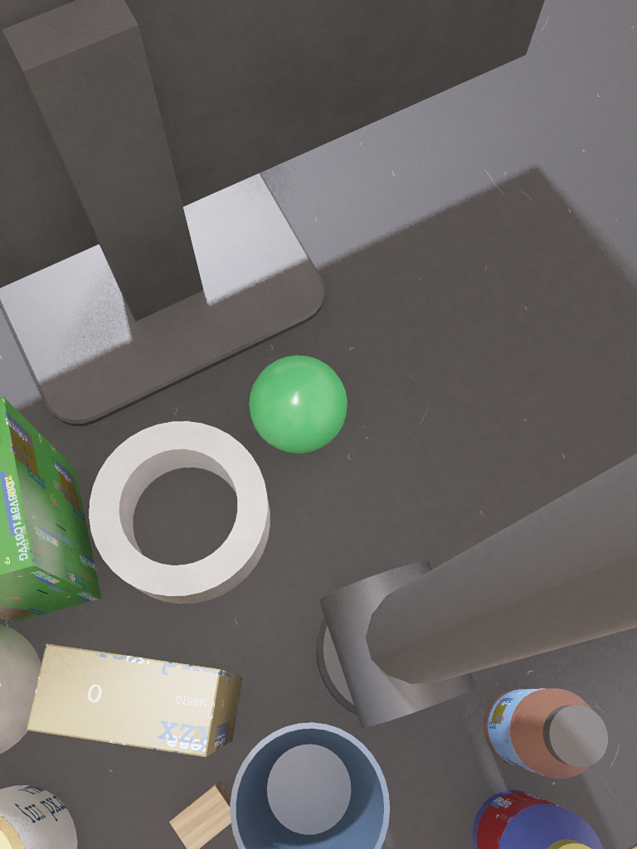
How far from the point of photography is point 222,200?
67.6 cm

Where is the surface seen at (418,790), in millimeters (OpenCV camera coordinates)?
(64, 233, 564)

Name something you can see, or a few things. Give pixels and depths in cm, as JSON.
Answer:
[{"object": "cup", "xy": [309, 793], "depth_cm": 55.9}, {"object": "monitor", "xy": [220, 135], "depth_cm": 54.2}]

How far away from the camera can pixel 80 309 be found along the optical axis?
64.8 centimetres

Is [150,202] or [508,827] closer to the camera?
[508,827]

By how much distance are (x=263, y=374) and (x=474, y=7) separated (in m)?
0.266

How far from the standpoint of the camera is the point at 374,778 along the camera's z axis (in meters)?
0.484

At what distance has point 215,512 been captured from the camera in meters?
0.615

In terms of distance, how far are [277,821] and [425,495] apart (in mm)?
232

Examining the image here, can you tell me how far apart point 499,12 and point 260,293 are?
246 millimetres

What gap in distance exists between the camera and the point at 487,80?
28.50 inches

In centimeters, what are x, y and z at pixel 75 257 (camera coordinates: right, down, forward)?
(-18.1, -12.5, 66.0)

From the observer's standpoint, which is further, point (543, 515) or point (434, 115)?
point (434, 115)

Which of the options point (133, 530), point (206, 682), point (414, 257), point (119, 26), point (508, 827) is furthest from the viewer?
point (414, 257)

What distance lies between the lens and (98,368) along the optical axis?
2.081 ft

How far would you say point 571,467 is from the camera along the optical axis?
2.062ft

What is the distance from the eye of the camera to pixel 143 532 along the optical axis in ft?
2.001

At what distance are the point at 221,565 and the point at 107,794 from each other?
16.3 centimetres
